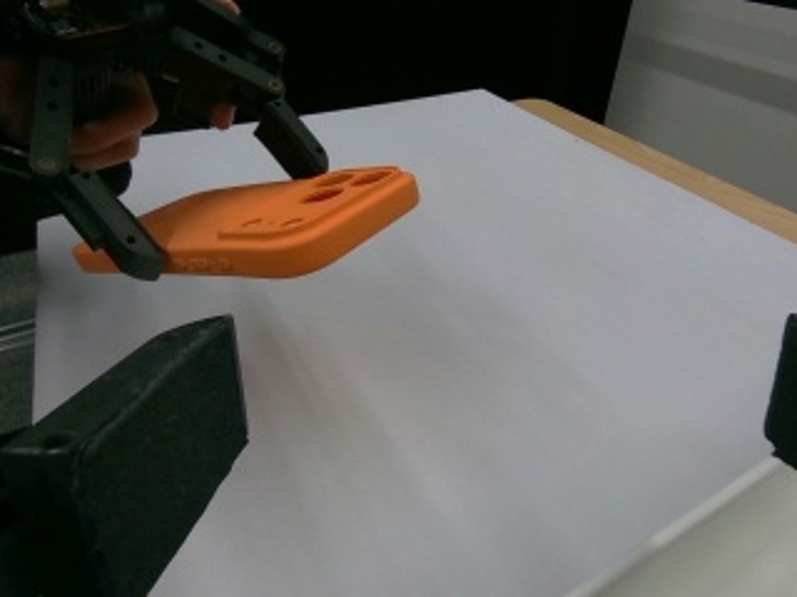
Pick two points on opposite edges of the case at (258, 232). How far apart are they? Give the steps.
True size: about 9.1 cm
Edge pixels: (160, 248), (411, 208)
Apparent size = sqrt((411 - 160)^2 + (248 - 208)^2) = 254 px
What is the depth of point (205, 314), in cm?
32.8
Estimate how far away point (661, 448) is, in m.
0.26
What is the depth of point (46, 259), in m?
0.37
